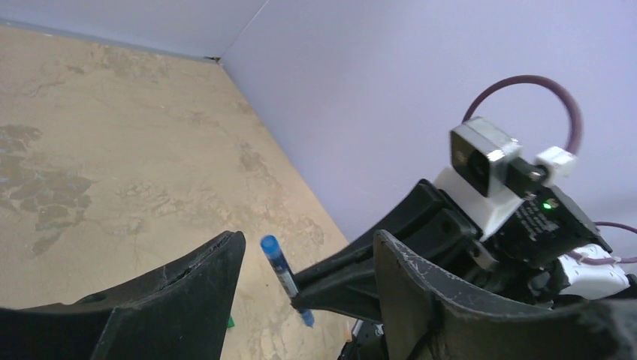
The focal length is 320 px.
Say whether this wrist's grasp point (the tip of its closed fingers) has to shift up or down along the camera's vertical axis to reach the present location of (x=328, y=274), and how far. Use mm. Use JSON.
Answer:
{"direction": "down", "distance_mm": 38}

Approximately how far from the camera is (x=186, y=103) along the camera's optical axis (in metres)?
0.659

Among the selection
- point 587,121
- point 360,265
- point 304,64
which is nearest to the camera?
point 360,265

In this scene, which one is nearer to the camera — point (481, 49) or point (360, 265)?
point (360, 265)

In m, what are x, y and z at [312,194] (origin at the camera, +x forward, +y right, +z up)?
(0.831, -0.028, -0.029)

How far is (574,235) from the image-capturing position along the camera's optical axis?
0.761ft

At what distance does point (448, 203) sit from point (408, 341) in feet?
0.502

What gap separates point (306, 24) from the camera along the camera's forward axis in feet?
2.614

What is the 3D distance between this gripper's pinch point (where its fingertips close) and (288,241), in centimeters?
51.2

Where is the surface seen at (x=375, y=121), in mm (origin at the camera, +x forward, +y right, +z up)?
(780, 127, 150)

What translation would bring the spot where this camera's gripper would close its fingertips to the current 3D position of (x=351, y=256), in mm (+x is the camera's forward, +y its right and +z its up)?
(74, 27, -26)

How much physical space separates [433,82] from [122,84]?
0.619 meters

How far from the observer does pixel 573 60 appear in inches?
24.40

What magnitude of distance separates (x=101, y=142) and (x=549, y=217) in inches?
21.28

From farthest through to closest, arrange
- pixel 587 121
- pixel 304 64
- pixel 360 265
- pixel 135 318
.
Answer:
pixel 304 64
pixel 587 121
pixel 360 265
pixel 135 318

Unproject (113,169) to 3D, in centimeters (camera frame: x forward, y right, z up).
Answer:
(44.9, -29.3, 1.9)

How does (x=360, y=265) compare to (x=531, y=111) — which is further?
(x=531, y=111)

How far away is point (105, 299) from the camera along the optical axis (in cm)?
6.8

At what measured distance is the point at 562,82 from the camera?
63.3 cm

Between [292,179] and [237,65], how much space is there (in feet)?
1.195

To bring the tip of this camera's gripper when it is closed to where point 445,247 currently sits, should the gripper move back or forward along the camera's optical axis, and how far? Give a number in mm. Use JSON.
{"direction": "forward", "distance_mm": 59}

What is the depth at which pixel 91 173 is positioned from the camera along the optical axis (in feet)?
1.381

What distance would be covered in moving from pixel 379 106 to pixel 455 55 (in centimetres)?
19.3

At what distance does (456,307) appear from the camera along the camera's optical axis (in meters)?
0.065

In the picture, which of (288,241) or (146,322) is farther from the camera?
(288,241)

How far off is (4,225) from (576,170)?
0.904 m

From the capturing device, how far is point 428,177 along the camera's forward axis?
2.495 ft
